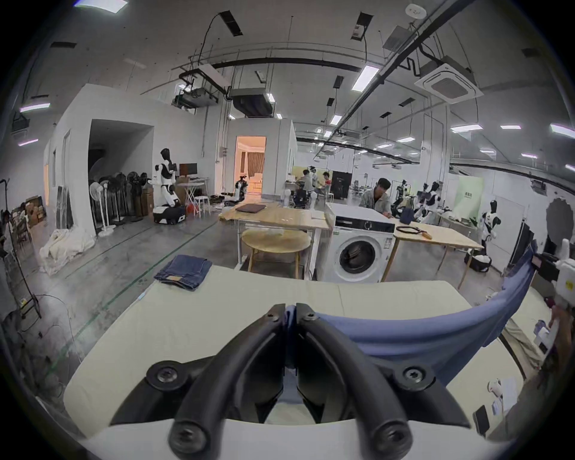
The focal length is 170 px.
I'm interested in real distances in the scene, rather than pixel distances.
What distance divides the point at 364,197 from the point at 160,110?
17.364 ft

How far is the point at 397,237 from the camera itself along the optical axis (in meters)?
1.35

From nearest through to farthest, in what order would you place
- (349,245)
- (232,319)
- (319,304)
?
(232,319)
(319,304)
(349,245)

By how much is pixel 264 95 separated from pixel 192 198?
3549 millimetres

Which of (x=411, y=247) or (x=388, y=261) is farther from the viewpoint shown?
(x=411, y=247)

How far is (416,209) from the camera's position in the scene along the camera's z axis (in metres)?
4.52

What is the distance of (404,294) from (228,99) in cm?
622.5

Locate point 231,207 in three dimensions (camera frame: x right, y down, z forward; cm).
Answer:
(-125.6, -51.5, 364.7)

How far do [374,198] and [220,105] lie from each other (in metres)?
5.58

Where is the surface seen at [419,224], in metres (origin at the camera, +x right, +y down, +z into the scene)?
(1.824, -0.088, 1.906)

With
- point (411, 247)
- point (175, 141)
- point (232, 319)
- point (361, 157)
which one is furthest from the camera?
point (361, 157)

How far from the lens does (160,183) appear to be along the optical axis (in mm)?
2689

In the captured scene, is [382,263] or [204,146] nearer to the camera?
[382,263]

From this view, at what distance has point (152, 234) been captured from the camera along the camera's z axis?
247.2cm

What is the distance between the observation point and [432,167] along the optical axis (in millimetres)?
4478

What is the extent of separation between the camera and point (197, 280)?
756 mm

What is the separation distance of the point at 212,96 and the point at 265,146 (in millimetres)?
2603

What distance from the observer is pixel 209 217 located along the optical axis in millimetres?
3732

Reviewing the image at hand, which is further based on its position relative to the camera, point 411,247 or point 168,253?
point 411,247

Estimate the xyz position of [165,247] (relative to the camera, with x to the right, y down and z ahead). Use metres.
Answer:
(-1.838, 0.261, 2.143)

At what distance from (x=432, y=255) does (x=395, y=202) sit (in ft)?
11.35

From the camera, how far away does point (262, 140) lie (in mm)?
5728

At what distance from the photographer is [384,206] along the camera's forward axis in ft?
7.31
